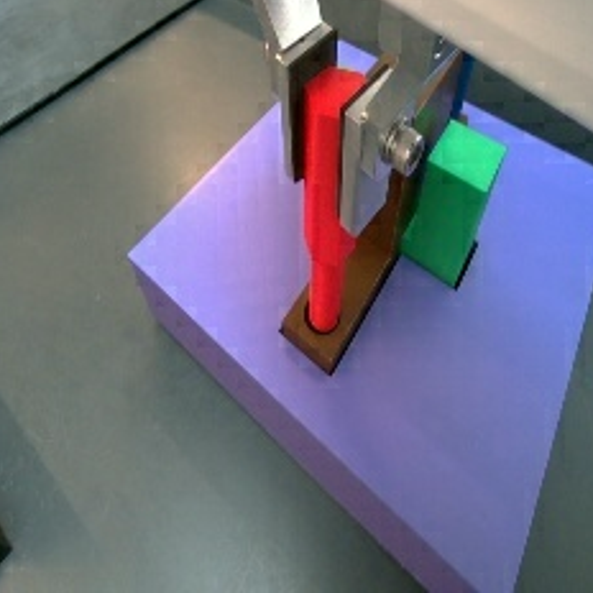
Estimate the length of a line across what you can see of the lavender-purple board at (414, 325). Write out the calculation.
Real span ≈ 24.4 cm
Edge pixels: (290, 451), (579, 161)
Apparent span = √((579 - 290)² + (451 - 161)²) = 409 px
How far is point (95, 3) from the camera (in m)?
0.42
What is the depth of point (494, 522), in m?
0.17
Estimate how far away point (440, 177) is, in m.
0.19
